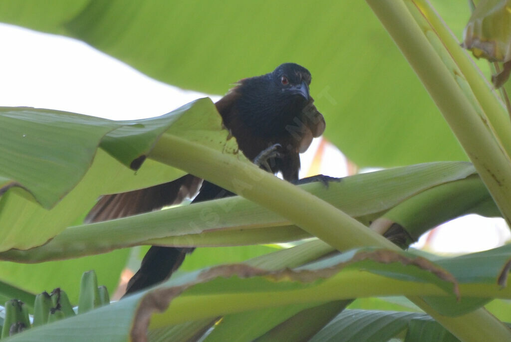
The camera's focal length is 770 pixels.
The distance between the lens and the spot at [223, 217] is 94 cm.
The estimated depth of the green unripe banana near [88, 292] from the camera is 94 cm.
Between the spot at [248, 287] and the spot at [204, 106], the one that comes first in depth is the spot at [248, 287].
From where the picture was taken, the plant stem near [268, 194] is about 81 cm away.
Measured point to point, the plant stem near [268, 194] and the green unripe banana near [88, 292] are 29 cm apart.
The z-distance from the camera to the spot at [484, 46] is 82 cm.
